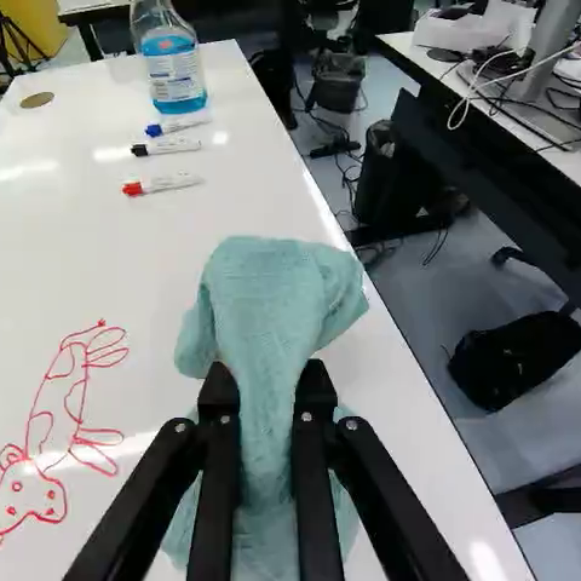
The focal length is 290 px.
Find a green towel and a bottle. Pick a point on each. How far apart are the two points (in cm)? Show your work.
Green towel: at (277, 299), depth ≈ 14.5 cm
Bottle: at (167, 41), depth ≈ 49.1 cm
Difference in the image plane ≈ 48.1 cm
Depth difference = 49.1 - 14.5 = 34.6 cm
Straight-line distance = sqrt(difference in the image plane^2 + depth difference^2) = sqrt(48.1^2 + 34.6^2) = 59.3 cm
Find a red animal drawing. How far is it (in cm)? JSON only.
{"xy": [27, 493], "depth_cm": 23.7}
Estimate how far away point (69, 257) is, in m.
0.382
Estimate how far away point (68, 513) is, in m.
0.229
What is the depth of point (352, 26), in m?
2.696
